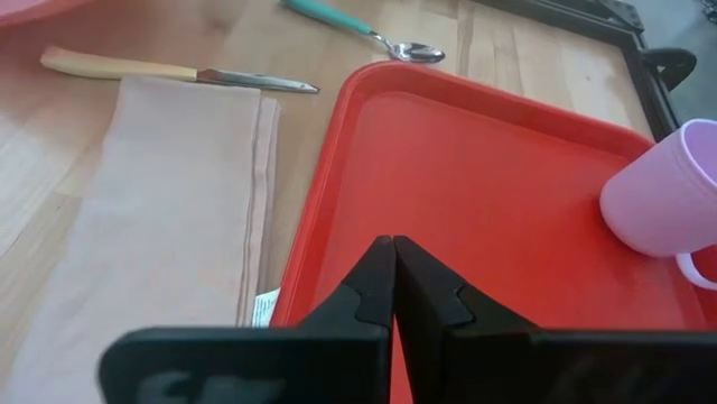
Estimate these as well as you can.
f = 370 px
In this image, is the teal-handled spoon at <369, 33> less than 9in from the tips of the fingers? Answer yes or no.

no

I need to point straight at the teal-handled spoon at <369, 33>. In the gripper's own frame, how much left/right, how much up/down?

right by 0.1in / up by 3.4in

